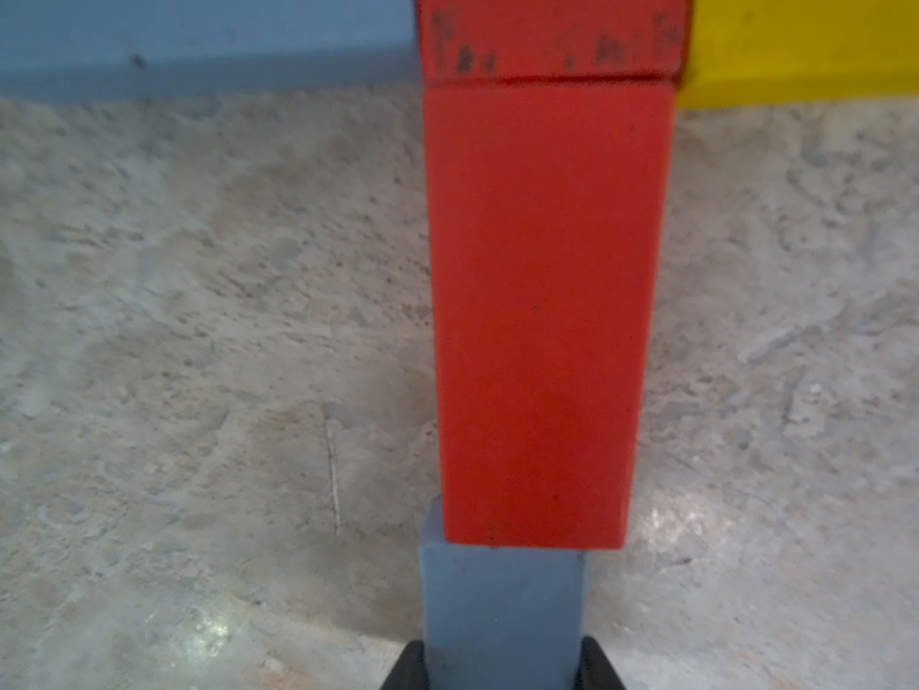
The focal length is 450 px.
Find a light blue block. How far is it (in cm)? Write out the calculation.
Location: (502, 595)
Edges: (424, 641), (580, 641)
Apparent size = 580 − 424 = 156 px
Physical size ≈ 2.7 cm
Depth = focal length × physical size ÷ apparent size = 450 × 2.7 ÷ 156 = 7.8 cm
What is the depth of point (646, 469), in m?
0.080
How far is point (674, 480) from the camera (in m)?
0.081
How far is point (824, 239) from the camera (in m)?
0.066
